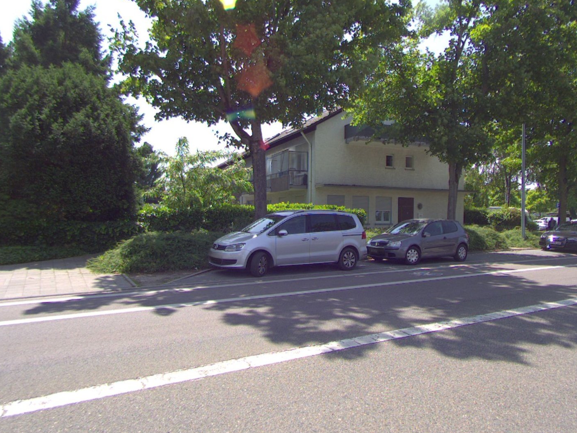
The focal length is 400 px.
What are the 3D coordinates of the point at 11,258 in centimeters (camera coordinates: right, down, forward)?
(-794, 117, 1135)

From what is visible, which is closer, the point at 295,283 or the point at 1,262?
the point at 295,283

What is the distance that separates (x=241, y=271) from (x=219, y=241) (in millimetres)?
999

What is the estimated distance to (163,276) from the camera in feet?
32.1

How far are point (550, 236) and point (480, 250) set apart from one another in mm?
4759

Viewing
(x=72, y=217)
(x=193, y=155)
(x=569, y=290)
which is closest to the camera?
(x=569, y=290)

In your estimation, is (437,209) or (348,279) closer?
(348,279)

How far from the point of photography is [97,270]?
10.2 m

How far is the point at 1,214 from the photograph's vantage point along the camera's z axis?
41.7 feet

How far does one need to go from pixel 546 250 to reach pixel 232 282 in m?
16.1

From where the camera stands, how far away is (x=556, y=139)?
74.5 ft

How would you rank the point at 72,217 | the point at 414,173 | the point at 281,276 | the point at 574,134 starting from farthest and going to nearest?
1. the point at 414,173
2. the point at 574,134
3. the point at 72,217
4. the point at 281,276

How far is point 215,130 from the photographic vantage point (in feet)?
48.1

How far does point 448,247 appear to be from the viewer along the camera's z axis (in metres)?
14.5

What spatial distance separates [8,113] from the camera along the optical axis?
12759 millimetres

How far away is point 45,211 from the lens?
1622 centimetres

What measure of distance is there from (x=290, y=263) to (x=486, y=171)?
28.2 metres

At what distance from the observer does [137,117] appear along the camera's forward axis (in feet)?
94.1

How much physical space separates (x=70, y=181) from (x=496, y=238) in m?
18.8

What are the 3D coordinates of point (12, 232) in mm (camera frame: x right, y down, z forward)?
(-8918, 481, 12773)

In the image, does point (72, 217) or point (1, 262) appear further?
point (72, 217)

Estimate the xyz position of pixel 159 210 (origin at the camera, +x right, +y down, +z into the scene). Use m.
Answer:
(-5.02, -0.21, 15.62)

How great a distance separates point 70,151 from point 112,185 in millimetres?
1728
